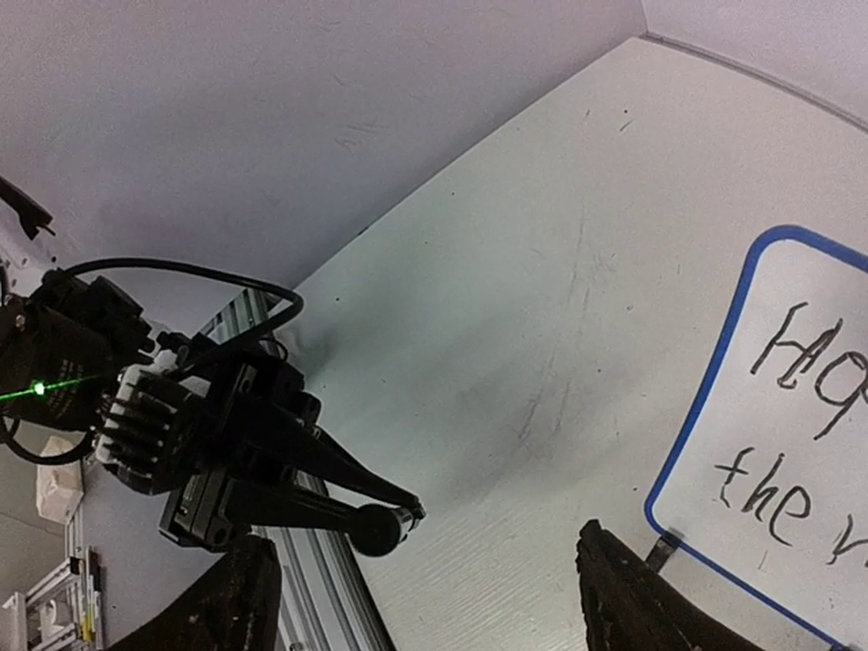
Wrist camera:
How deep is the whiteboard located at x=761, y=487 relative to the fingertips, in the gripper's pointing direction?
2.9 inches

What lateral correction lines the TCP up with the whiteboard located at x=761, y=487?
6.9 inches right

